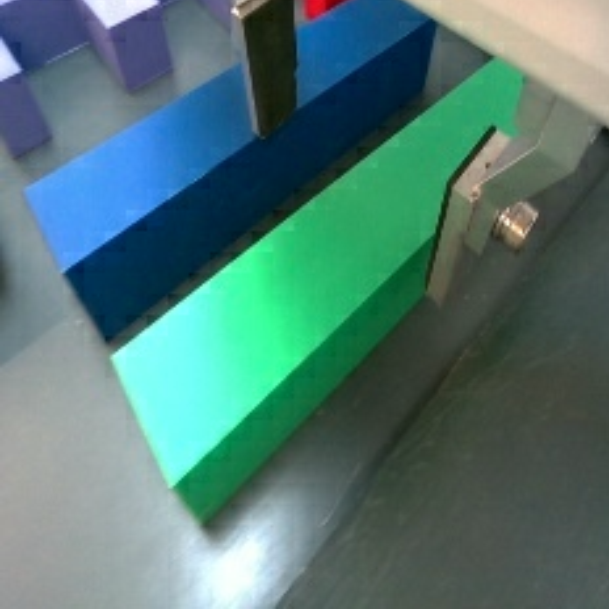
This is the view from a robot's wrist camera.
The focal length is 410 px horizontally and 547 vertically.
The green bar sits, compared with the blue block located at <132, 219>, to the right in the photo.
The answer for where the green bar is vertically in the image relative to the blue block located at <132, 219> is down.
